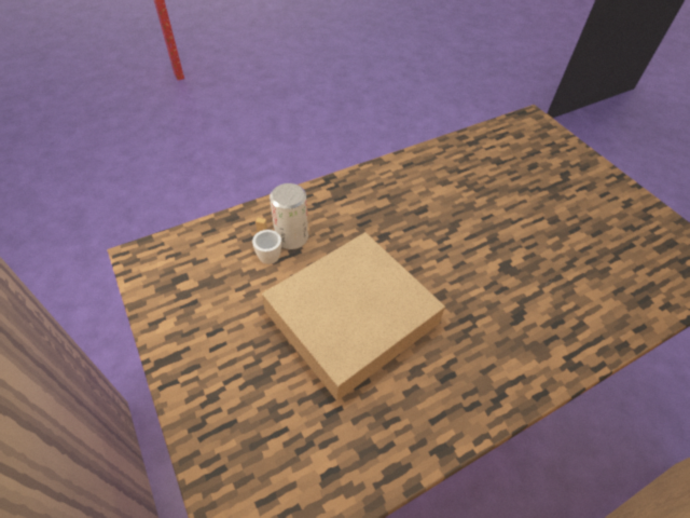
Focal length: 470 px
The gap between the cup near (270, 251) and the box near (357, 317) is 3.0 in.
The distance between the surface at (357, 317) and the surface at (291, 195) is 10.0 in.
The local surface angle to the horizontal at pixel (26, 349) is 90 degrees.
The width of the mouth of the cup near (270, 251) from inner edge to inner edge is 1.7 in.
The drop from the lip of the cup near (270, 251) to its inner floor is 1.7 in.
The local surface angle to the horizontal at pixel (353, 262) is 0 degrees.
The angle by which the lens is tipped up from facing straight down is 38 degrees.
